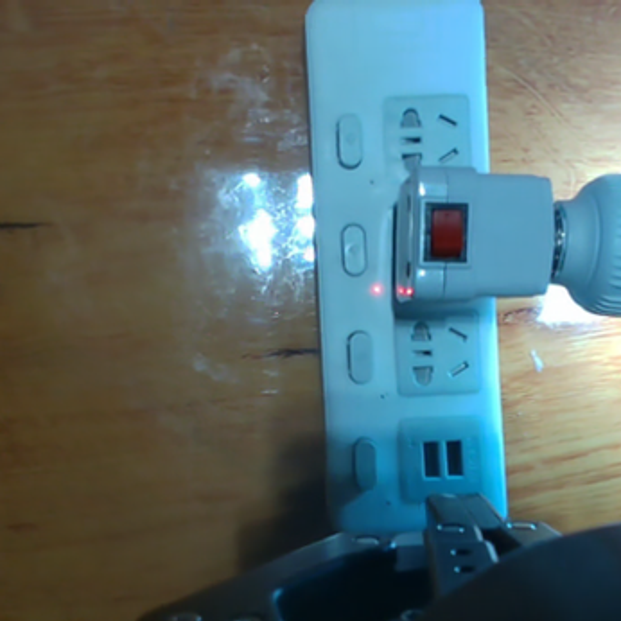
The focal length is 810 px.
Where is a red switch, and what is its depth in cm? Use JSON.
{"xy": [447, 218], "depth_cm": 25.5}
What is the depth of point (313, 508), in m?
0.348
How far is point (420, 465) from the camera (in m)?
0.319
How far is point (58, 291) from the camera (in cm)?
34.5
